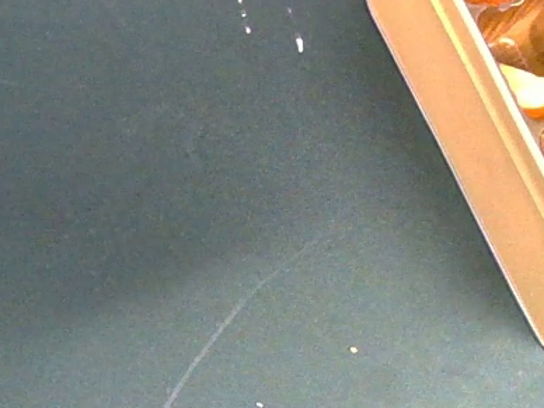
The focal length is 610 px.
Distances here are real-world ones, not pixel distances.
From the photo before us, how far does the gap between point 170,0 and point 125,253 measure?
0.311 feet

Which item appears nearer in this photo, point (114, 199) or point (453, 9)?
point (453, 9)

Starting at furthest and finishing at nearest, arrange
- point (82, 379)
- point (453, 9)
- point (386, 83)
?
point (386, 83), point (82, 379), point (453, 9)

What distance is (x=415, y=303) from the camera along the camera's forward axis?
8.90 inches

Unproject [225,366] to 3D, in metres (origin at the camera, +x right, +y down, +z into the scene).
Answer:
(-0.016, 0.056, 0.216)

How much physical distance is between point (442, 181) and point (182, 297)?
0.349 ft

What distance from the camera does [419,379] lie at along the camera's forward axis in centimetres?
22.3

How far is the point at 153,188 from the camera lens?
22.0 centimetres

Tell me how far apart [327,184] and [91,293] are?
0.298 feet

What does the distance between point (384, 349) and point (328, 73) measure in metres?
0.106

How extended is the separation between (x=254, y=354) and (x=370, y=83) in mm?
110

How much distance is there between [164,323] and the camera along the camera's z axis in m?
0.215

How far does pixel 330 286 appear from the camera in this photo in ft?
0.732

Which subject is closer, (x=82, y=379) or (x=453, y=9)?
(x=453, y=9)

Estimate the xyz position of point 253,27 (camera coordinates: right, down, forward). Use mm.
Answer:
(-7, -68, 231)

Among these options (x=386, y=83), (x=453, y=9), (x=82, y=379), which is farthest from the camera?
(x=386, y=83)

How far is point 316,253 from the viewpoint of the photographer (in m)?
0.224

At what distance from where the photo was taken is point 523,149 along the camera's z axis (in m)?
0.184

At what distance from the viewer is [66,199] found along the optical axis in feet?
0.710

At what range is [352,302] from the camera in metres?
0.223

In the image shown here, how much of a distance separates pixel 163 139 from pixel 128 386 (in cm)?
8.5

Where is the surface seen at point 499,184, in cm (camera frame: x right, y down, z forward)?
(8.0, -0.7, 20.7)
